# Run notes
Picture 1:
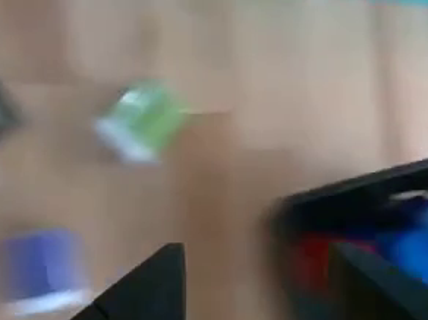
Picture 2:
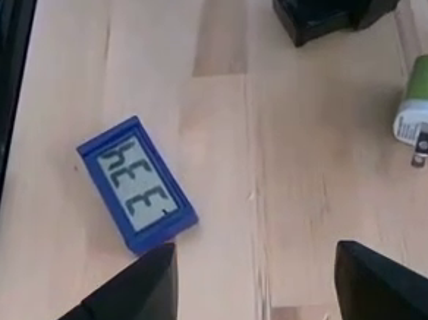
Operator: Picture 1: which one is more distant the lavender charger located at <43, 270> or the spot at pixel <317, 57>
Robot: spot at pixel <317, 57>
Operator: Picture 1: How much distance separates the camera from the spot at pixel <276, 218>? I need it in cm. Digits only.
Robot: 26.5
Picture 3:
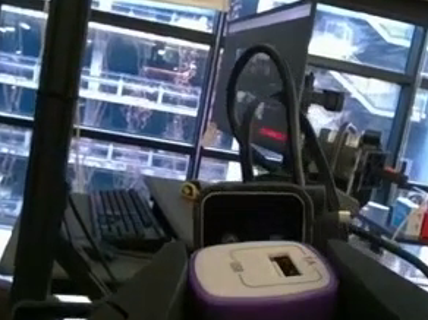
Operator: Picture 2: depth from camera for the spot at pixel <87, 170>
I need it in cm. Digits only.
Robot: 23.6
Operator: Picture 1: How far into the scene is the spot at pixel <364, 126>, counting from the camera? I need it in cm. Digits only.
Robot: 28.5
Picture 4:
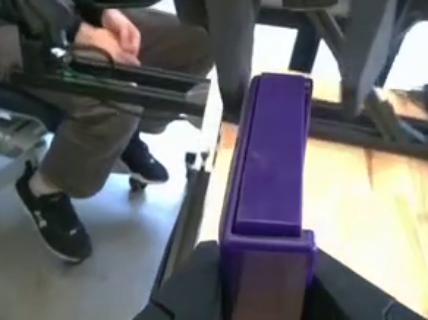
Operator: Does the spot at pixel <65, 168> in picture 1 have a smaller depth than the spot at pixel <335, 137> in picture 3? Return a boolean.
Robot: true
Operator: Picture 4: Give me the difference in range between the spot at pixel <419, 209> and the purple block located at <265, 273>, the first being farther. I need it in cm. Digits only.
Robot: 45.1
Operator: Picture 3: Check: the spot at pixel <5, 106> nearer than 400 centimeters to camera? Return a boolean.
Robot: true
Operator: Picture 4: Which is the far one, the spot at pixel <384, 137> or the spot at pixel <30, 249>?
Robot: spot at pixel <30, 249>
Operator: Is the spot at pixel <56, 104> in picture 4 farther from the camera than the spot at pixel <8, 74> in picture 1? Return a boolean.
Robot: true
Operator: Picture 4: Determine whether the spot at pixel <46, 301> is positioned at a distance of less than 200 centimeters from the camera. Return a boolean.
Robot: true
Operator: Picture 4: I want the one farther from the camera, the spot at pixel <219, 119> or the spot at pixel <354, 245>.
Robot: spot at pixel <219, 119>
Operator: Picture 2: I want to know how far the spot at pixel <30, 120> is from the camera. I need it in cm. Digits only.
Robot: 27.1
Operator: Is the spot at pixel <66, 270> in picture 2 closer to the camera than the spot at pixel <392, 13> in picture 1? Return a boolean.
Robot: true
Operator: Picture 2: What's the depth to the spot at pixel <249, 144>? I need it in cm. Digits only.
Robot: 24.7
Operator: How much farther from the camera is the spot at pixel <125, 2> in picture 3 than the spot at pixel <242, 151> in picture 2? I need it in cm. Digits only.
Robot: 293.6
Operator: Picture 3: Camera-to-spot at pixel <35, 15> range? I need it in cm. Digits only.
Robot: 315.6
